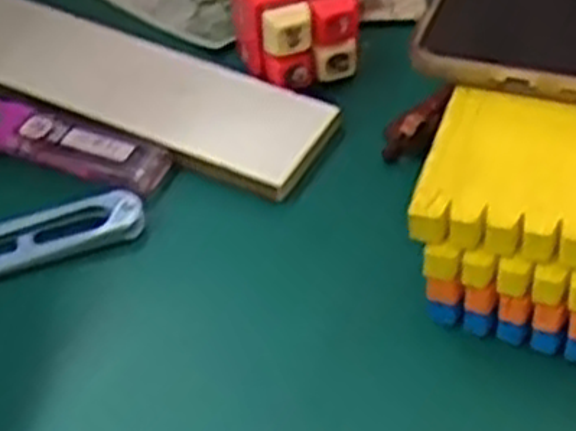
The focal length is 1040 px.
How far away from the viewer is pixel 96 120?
15.91 inches

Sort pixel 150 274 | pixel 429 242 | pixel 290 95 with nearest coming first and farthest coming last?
pixel 429 242 → pixel 150 274 → pixel 290 95

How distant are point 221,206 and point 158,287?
4.0cm

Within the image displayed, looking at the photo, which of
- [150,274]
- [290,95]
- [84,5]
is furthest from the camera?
[84,5]

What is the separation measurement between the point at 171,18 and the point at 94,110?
74 millimetres

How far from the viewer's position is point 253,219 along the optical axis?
383 mm

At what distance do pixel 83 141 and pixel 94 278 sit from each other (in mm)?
57

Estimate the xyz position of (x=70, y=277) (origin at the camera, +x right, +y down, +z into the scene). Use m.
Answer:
(-0.075, 0.021, 0.366)

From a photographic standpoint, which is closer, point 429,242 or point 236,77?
point 429,242

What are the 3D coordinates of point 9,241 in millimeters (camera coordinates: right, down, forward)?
(-96, 9, 369)

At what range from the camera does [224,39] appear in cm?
44.8

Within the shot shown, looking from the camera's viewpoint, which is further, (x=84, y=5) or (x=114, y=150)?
(x=84, y=5)

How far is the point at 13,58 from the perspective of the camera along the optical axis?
0.427 meters

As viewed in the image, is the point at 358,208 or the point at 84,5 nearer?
the point at 358,208

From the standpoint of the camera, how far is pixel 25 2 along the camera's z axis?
45.2 cm

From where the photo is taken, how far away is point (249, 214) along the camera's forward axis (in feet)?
1.262

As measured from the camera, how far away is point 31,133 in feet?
1.308

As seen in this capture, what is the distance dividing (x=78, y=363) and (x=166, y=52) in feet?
0.480

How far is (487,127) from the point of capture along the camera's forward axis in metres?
0.341

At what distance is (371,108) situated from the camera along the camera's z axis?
414 mm

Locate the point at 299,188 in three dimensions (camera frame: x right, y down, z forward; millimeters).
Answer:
(4, -10, 390)

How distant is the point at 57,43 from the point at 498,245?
21.2 centimetres

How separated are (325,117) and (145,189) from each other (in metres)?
0.075
